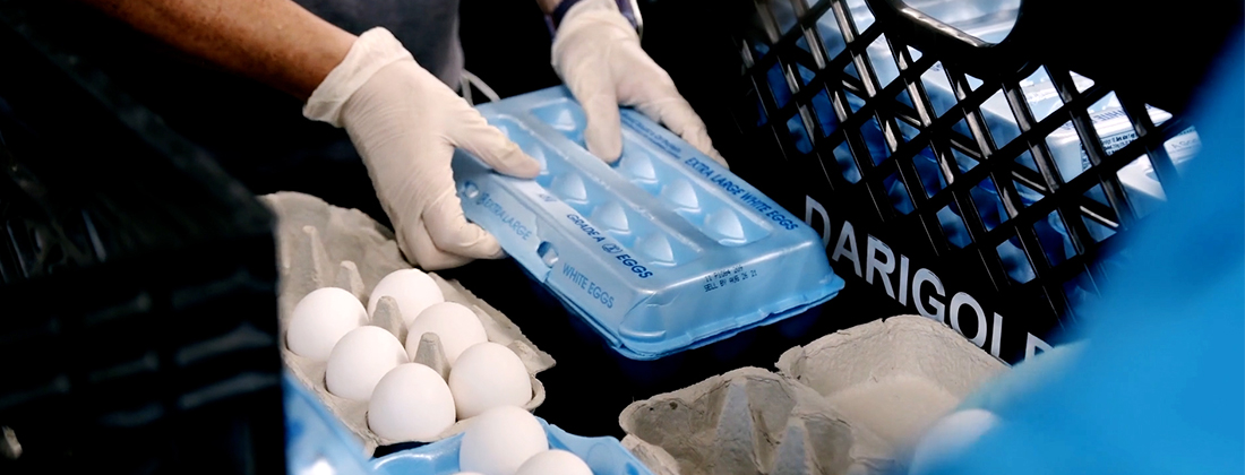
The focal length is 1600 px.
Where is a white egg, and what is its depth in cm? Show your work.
Position in the image: (411, 404)
Opposite edges: (368, 413), (452, 396)
Apparent span = √((452 - 368)² + (413 - 396)²) = 86 px
Actual span ≈ 4.8 cm
Distance = focal length × actual span / apparent span = 1600 × 4.8 / 86 = 89.3 cm
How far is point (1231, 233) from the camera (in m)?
0.629
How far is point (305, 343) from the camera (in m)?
0.957
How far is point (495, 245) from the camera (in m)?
1.044
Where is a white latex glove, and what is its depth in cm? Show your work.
Position in the image: (414, 146)
Opposite edges: (352, 46), (482, 258)
Apparent span = √((482 - 352)² + (258 - 46)²) = 249 px
Actual span ≈ 16.9 cm
Distance = focal length × actual span / apparent span = 1600 × 16.9 / 249 = 108.6 cm
